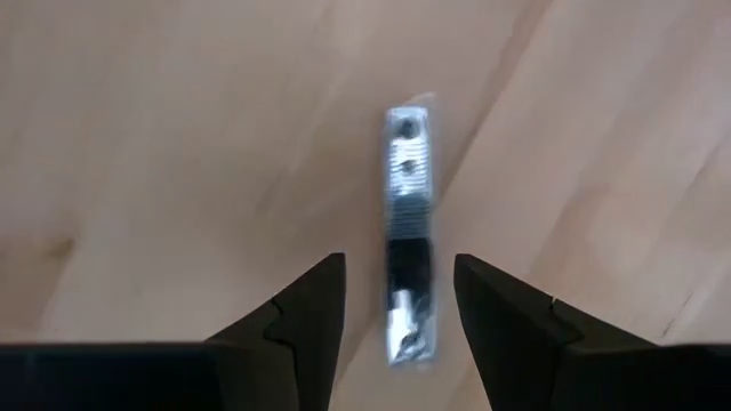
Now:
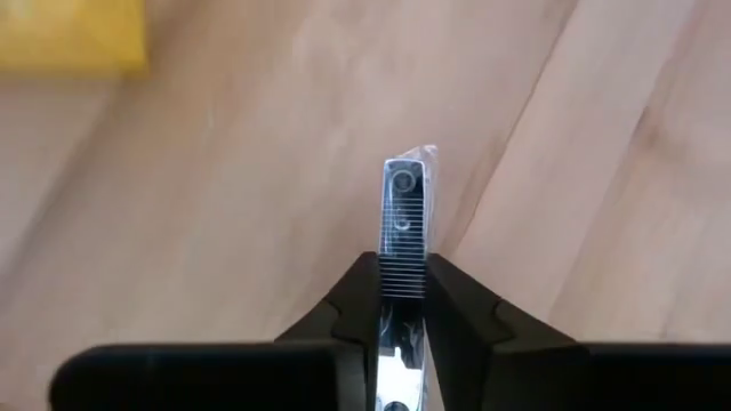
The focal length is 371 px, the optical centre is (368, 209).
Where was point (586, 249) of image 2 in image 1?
[660, 66]
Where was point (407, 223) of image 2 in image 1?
moved
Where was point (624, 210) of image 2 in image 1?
[711, 19]
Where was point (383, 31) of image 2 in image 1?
out of view
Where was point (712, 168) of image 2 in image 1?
out of view
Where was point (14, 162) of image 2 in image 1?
out of view
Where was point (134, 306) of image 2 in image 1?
[136, 114]
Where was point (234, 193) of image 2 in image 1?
out of view
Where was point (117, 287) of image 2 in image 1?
[108, 87]
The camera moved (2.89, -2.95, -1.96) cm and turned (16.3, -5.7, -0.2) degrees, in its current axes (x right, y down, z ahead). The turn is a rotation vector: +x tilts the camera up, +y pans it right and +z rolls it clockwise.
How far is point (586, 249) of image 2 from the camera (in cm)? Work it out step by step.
Same point in image 1: (660, 66)
Lens distortion: small
Corrected for the turn = (660, 66) rotated by (-16.3, 5.7, 0.2) degrees = (702, 172)
Parallax in x = 702 - 586 = 116 px
Pixels from centre = 702 - 368 = 334 px
Depth = (focal length · move right - pixels from centre · move ahead) / parallax = (371 · 2.89 - 334 · (-1.96)) / 116 = (1072.19 - (-654.64)) / 116 = 1726.83 / 116 = 14.9 cm
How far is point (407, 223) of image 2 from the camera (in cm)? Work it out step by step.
Same point in image 1: it moved, so can't triangulate
Depth ≈ 9.9 cm
